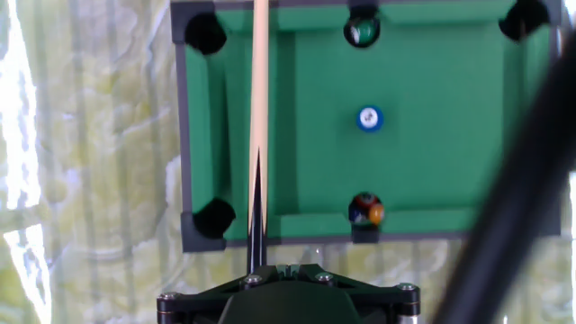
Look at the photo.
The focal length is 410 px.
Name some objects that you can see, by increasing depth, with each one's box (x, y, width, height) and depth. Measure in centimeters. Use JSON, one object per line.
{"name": "blue billiard ball", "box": [356, 105, 28, 27], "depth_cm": 35.8}
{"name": "green billiard ball", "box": [350, 19, 27, 27], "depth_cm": 37.9}
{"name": "orange billiard ball", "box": [368, 203, 16, 22], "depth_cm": 40.5}
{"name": "dark red billiard ball", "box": [355, 193, 24, 17], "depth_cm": 40.7}
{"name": "blue billiard ball", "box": [348, 206, 20, 19], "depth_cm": 40.8}

